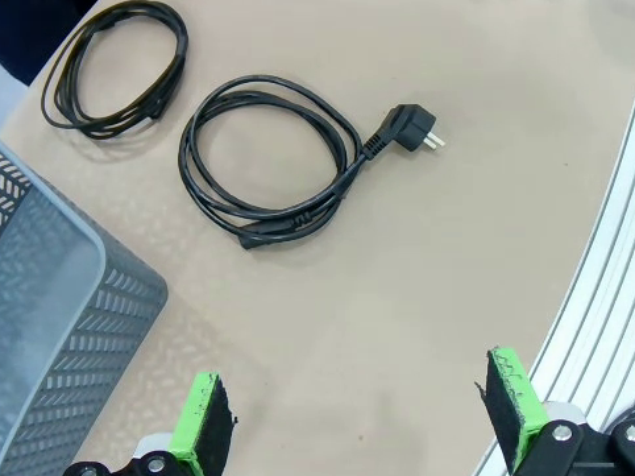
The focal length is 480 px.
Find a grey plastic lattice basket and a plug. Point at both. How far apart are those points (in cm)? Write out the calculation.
Grey plastic lattice basket: pixel (48, 307), depth ≈ 38.0 cm
Plug: pixel (407, 124), depth ≈ 38.7 cm
Gap in the image plane ≈ 37.0 cm
Depth gap = 38.7 - 38.0 = 0.7 cm
Straight-line distance = √(gap in the image plane² + depth gap²) = √(37.0² + 0.7²) = 37.0 cm
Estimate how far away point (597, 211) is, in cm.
40.1
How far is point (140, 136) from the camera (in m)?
0.425
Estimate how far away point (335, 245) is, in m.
0.395
